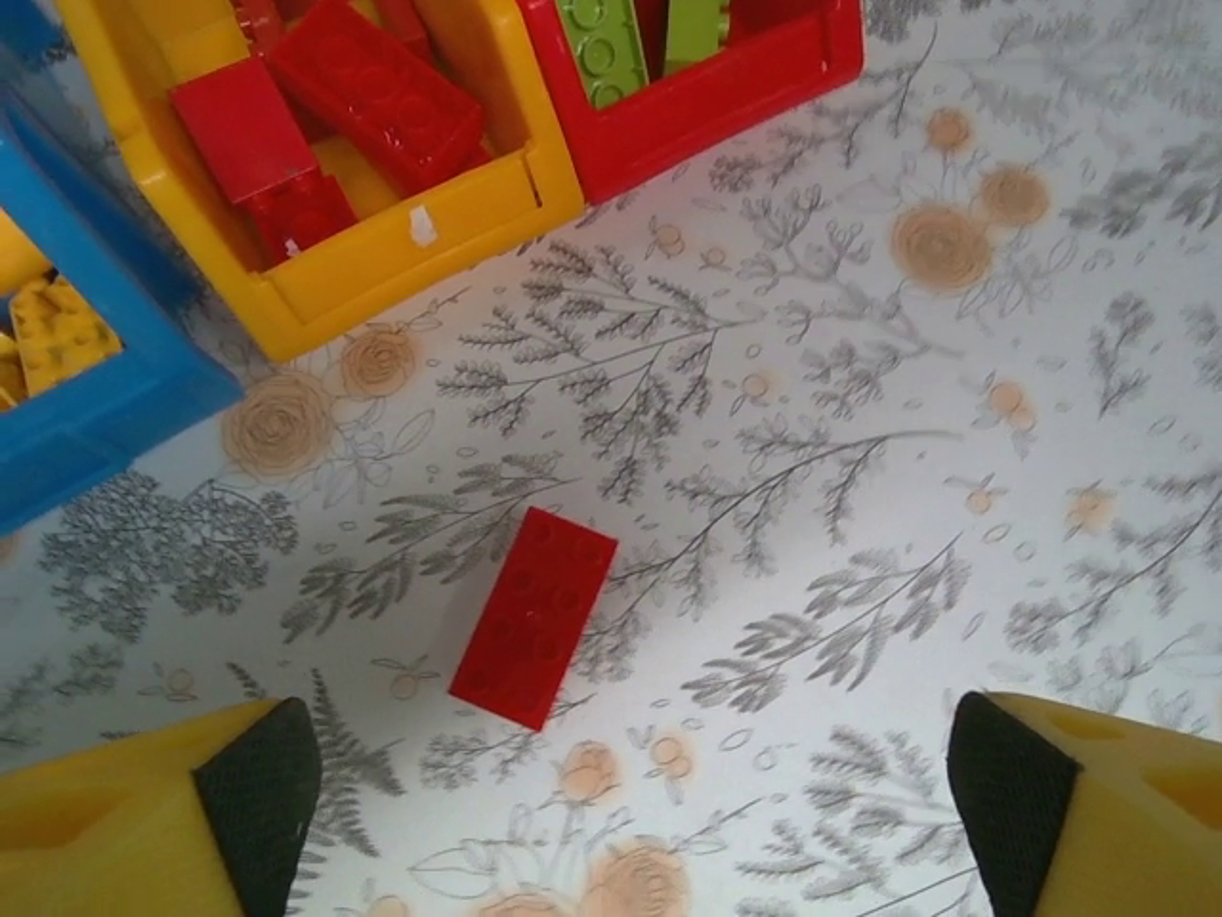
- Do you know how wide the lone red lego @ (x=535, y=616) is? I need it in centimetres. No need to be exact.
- about 3 centimetres
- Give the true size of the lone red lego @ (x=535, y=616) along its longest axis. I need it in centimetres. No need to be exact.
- about 6 centimetres
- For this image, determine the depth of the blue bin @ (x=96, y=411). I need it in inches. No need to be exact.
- about 8 inches
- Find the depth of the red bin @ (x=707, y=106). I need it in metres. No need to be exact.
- about 0.26 metres
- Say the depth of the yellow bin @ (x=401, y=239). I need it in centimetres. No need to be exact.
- about 24 centimetres
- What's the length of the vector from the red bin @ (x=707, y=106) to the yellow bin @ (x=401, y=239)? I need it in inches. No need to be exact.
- about 5 inches
